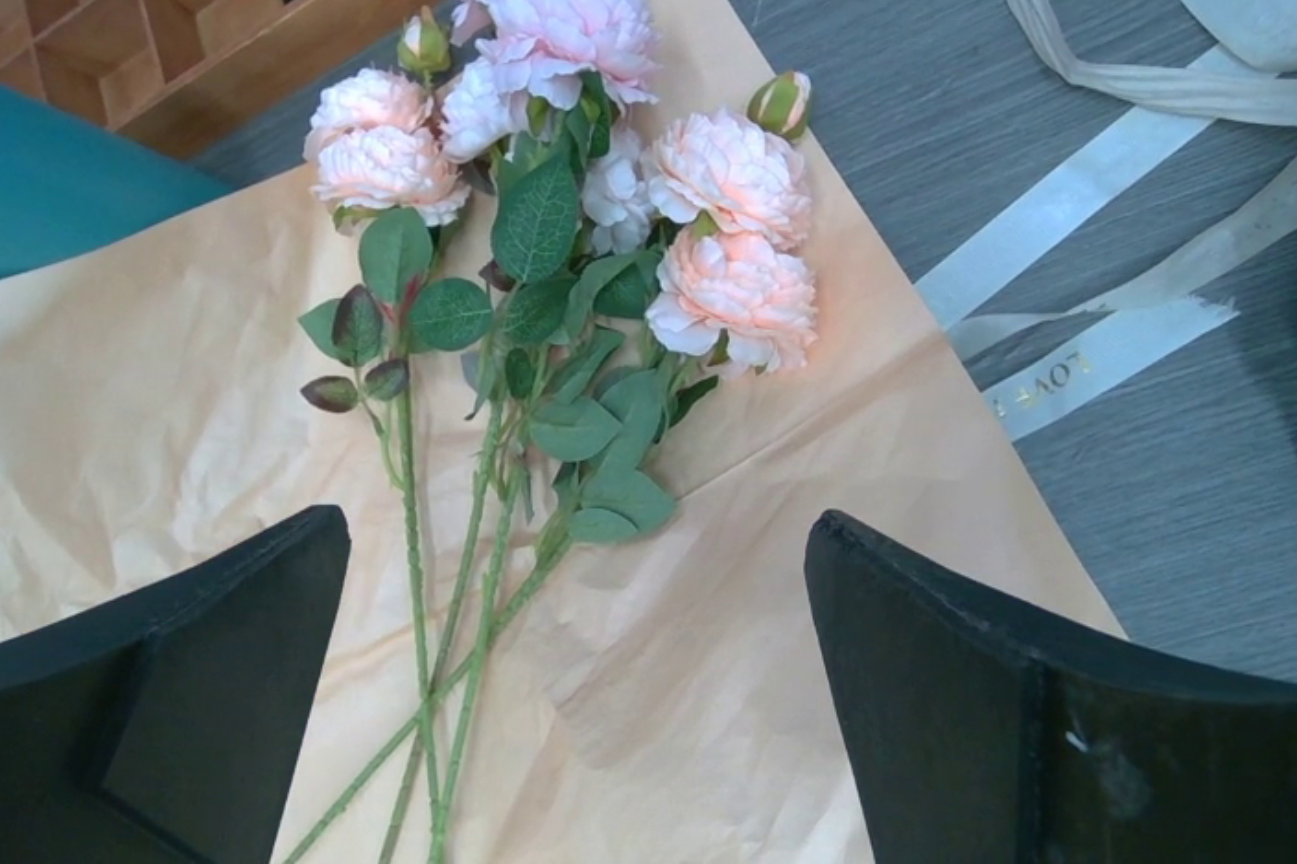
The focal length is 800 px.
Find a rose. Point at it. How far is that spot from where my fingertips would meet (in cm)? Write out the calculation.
Where the fingertips would meet: pixel (569, 528), depth ≈ 14.9 cm
Rose: pixel (739, 291), depth ≈ 31.2 cm
Forward = object depth - fingertip depth = 31.2 - 14.9 = 16.3 cm
Right of the fingertips ≈ 6.3 cm
Down from the fingertips ≈ -7.3 cm
Distance = sqrt(forward^2 + right^2 + down^2) = sqrt(16.3^2 + 6.3^2 + (-7.3)^2) = 18.9 cm
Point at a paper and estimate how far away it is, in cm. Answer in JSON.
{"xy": [70, 435], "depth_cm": 38.2}
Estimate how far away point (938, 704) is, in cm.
9.5
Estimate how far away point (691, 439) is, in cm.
37.0
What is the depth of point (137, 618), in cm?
9.2
